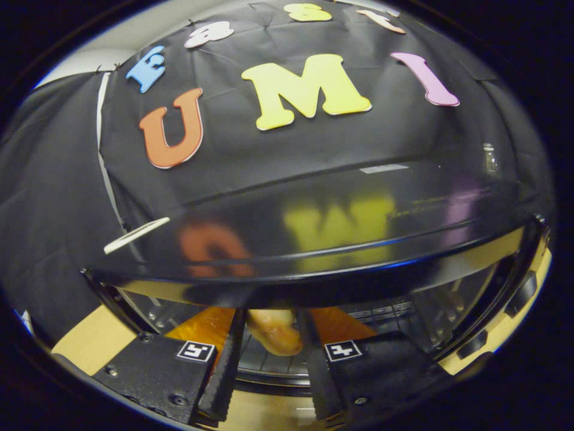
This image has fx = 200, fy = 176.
When pixel column 240, row 102 and pixel column 249, row 293 are compared by distance to the camera, the closer is pixel column 249, row 293.
A string stretched from pixel column 314, row 301 to pixel column 217, row 172 would measure 55.0 cm.
Of pixel column 314, row 301 and pixel column 307, row 151, the one sitting further away is pixel column 307, row 151.
Relative to the camera, pixel column 291, row 138 sits at a depth of 49.2 cm.
In camera coordinates, pixel column 228, row 100 has a depth of 48.4 cm.
The scene depth at pixel column 217, row 172 is 53.6 cm.
